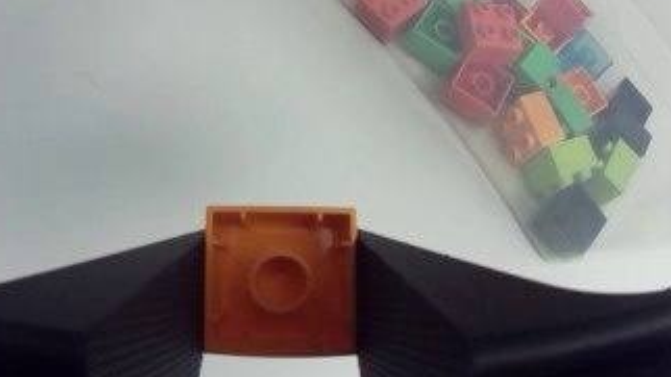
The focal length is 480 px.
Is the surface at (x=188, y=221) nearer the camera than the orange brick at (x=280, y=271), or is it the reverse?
It's the orange brick at (x=280, y=271).
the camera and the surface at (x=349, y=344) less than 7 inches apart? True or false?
true
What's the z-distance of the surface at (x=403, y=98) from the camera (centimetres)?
27.5 centimetres, roughly.
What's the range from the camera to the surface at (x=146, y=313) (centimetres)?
6.0 centimetres from the camera.
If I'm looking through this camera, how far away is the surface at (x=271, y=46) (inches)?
I'd estimate 10.7 inches.
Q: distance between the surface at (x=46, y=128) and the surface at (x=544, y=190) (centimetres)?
That's roughly 27.0 centimetres.
